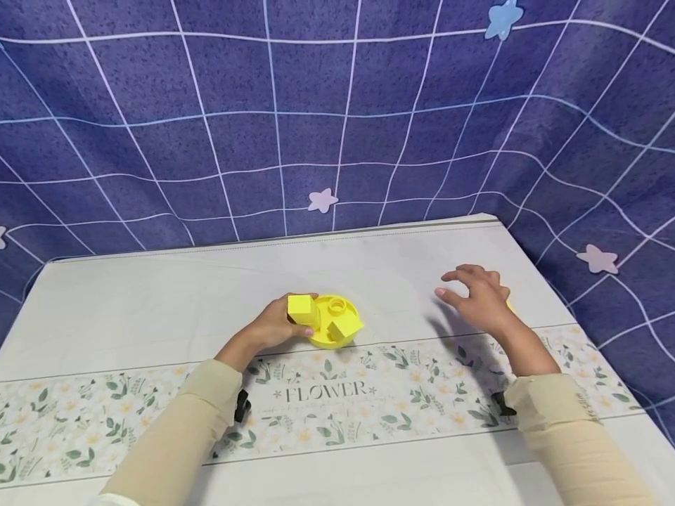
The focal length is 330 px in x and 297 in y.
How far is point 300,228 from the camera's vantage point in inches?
28.39

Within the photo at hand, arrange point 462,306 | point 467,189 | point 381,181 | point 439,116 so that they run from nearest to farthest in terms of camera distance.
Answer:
point 462,306
point 439,116
point 381,181
point 467,189

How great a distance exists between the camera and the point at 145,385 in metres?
0.51

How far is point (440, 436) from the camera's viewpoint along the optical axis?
0.48 meters

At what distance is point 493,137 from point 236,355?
1.954 ft

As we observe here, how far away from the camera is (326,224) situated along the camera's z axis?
0.72 metres

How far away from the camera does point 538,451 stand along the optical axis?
1.250 feet

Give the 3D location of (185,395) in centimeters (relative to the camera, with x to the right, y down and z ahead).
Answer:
(-17.6, 18.3, 37.7)

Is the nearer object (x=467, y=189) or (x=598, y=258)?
(x=598, y=258)

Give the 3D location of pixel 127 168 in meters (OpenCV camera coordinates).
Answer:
(-0.341, -0.152, 0.522)

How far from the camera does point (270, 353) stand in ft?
1.81

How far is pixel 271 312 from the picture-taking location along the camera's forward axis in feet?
1.66

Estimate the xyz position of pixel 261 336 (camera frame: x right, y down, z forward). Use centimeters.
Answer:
(-10.9, 13.2, 47.1)

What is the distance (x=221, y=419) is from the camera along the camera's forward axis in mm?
388

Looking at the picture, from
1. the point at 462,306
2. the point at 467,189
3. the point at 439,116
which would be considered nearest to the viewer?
the point at 462,306

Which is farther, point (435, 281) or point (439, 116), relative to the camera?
point (435, 281)

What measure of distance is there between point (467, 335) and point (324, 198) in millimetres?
378

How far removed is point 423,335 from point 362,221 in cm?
29.7

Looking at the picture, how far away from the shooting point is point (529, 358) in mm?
418

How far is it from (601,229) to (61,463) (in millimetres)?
891

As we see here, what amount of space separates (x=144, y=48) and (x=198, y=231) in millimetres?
363

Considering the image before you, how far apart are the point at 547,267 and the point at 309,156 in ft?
1.73
